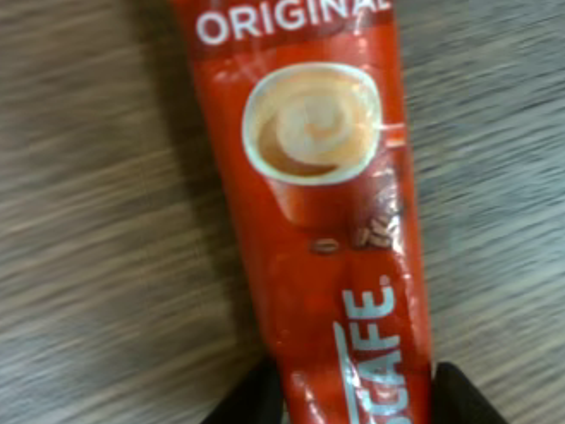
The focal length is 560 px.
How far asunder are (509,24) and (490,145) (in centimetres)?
2.0

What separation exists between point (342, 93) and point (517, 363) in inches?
2.98

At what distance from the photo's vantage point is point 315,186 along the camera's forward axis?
73 mm

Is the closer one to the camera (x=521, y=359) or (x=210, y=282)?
(x=210, y=282)

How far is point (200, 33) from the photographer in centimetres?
6.7

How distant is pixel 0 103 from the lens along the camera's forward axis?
7.5 cm

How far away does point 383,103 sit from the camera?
0.232ft

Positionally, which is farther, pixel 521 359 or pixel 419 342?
pixel 521 359

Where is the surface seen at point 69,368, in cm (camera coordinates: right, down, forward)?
(-3.2, 2.4, 9.0)

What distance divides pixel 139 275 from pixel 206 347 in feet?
0.056

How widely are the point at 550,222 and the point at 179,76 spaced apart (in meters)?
0.072

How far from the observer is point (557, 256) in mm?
104

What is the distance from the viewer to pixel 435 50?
3.29 inches

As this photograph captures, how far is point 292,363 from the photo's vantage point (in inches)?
3.36

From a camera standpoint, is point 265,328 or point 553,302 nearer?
point 265,328

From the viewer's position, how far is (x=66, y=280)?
85 mm

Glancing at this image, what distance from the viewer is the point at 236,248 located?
3.50 inches

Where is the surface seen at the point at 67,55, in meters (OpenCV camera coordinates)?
(-0.027, -0.020, 0.074)

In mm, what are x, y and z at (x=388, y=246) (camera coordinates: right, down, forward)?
(15, 5, 77)

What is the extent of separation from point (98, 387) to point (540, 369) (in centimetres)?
8.6

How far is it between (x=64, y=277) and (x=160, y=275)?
13 millimetres
